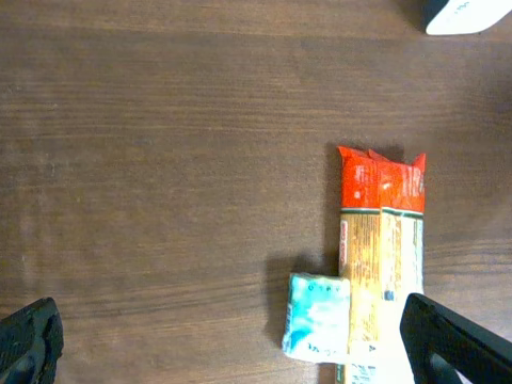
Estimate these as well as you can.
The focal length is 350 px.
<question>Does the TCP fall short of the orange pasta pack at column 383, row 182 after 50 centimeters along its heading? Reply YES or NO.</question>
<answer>NO</answer>
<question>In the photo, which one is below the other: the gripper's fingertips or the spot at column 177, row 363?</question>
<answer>the spot at column 177, row 363</answer>
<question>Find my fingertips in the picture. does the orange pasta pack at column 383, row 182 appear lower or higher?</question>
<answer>higher</answer>
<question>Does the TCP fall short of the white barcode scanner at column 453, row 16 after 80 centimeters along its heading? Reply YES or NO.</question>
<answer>NO</answer>
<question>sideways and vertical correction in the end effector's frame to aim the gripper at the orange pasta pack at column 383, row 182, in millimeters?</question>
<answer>right 144; down 66</answer>
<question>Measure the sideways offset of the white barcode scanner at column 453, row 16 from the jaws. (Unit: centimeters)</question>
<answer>right 23.7</answer>
